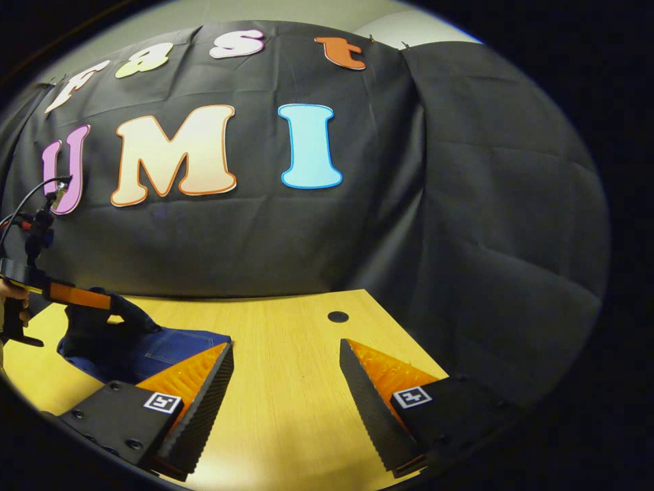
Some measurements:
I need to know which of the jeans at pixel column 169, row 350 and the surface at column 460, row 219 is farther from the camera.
surface at column 460, row 219

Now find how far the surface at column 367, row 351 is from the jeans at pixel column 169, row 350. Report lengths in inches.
15.3

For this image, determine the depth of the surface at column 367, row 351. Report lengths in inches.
4.9

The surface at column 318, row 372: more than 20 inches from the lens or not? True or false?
false

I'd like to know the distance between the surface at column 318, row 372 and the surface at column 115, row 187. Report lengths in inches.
27.4

